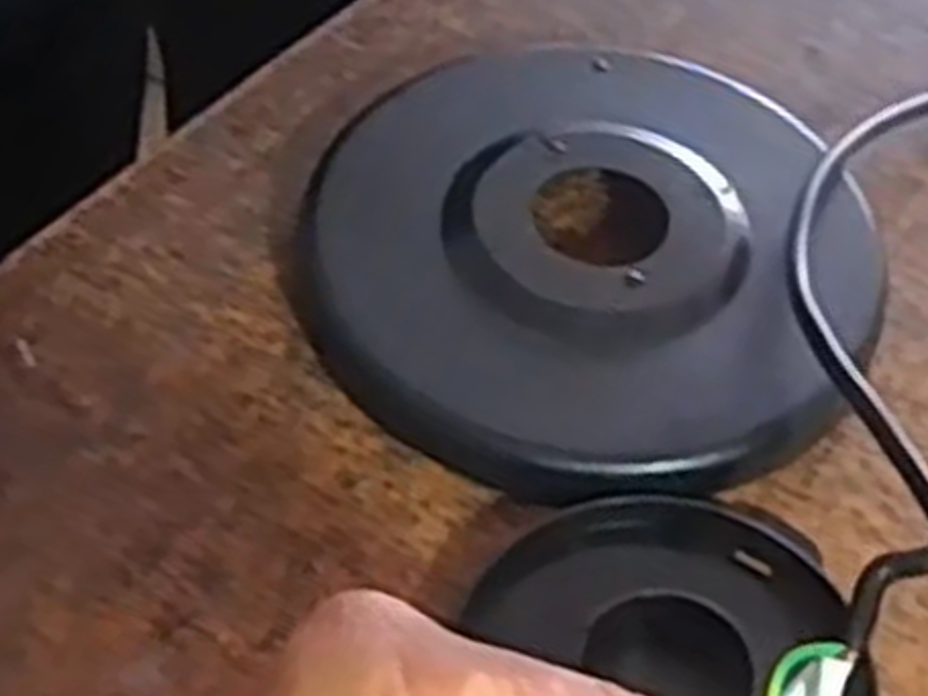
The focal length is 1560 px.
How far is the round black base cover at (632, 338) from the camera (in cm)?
42.7
